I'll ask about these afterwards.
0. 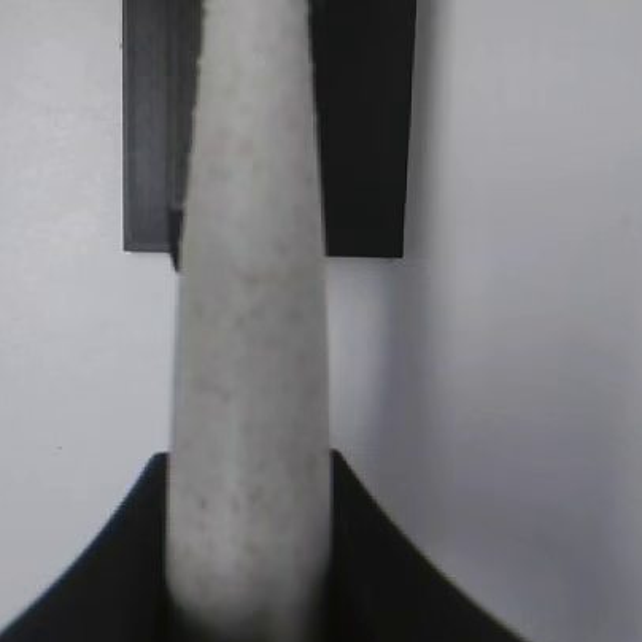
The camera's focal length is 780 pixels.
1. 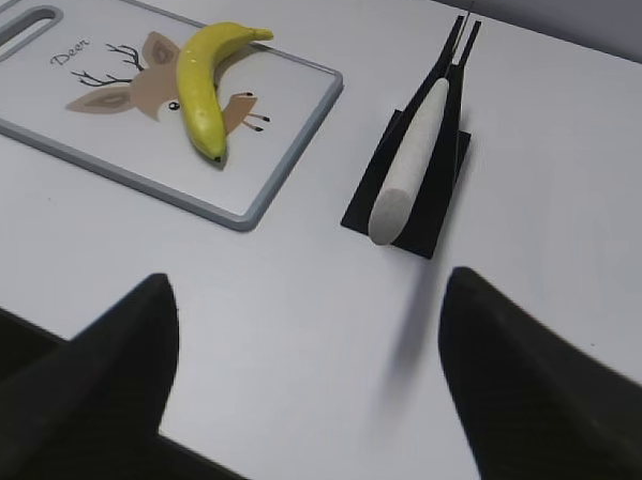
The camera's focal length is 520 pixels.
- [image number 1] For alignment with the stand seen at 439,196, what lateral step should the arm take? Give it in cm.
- 11.3 centimetres right, approximately.
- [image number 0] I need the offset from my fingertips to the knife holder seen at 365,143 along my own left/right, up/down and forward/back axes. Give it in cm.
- Roughly 3.4 centimetres right, 3.7 centimetres up and 11.5 centimetres forward.
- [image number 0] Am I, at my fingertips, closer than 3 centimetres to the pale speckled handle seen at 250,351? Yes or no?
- no
